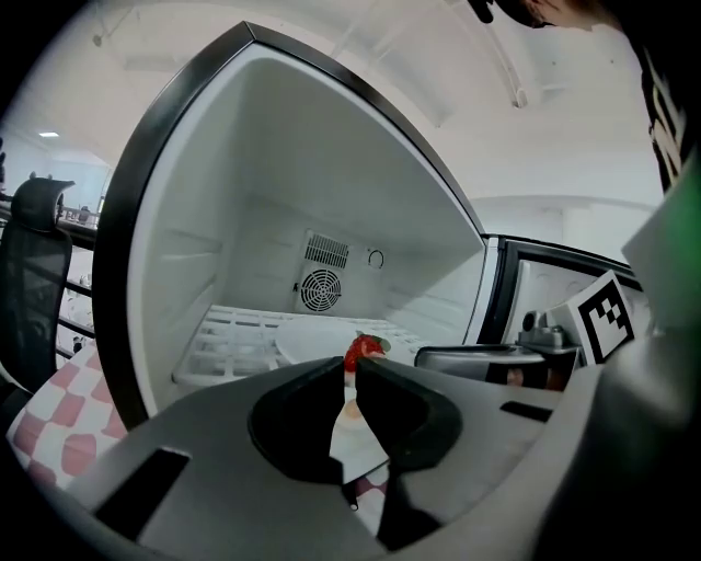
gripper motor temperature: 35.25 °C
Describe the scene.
A black gripper holds a red strawberry in front of an open, mostly empty white compartment with a fan grille at the back and a white plate on a grid shelf. A black office chair and a red-and-white checkered cloth are on the left. On the right are an open door and a block with a black-and-white square marker.
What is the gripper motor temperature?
35.25 °C
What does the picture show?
A gripper holding a strawberry in front of an open fridge-like compartment with a white plate inside.
How far would I have to move to get from the white grid shelf @ 230,342 to the round fan grille @ 320,290 in a straight line? Tell me briefly.
Close to 18.0 cm.
Does the spot at pixel 386,179 appear closer to the camera than the round fan grille @ 320,290 in this picture?
Yep.
How far into the scene is the white grid shelf @ 230,342, counting from the camera? Tell me briefly.
12.9 cm, roughly.
